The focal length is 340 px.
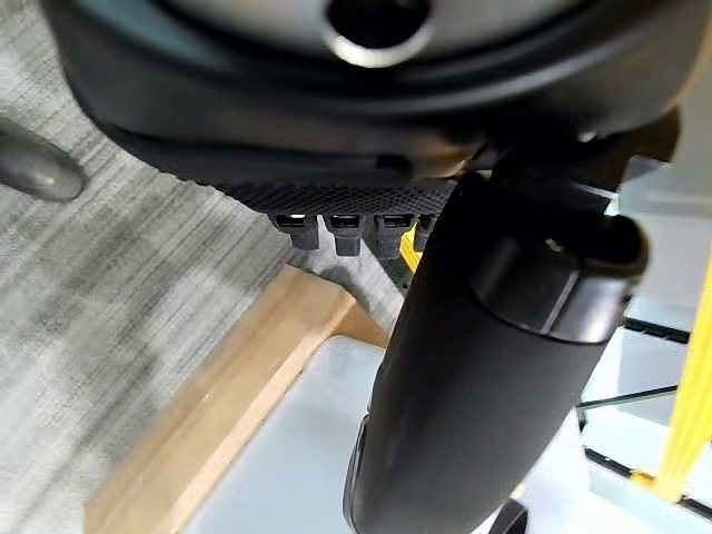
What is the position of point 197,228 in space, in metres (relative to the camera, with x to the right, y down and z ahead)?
(-0.260, -0.086, 0.512)

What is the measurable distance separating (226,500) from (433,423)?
1.469ft

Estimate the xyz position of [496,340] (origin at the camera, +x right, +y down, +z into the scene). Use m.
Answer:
(0.022, 0.010, 0.058)

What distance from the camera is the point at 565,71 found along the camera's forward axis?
0.042 metres

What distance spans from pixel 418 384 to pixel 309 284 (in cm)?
47.4

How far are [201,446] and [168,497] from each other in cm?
6.5

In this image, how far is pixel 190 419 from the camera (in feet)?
1.587

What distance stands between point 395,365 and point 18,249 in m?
0.547

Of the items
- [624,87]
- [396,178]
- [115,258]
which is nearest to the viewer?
[624,87]

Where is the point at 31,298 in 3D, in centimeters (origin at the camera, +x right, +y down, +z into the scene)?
(-42.6, 1.5, 42.6)

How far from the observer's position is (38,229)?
41.3 centimetres

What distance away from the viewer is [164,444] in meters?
0.480

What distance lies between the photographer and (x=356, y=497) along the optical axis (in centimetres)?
9.7

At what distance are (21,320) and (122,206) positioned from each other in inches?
7.37

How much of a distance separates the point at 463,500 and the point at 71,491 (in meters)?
0.660

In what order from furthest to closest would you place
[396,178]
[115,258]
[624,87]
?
1. [115,258]
2. [396,178]
3. [624,87]

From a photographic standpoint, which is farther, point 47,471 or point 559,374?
point 47,471

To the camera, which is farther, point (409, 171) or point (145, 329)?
point (145, 329)

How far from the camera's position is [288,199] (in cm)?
9.3

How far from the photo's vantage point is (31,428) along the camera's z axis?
45.1cm

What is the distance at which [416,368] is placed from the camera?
6.9cm

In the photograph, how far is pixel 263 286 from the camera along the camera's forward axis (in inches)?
23.51
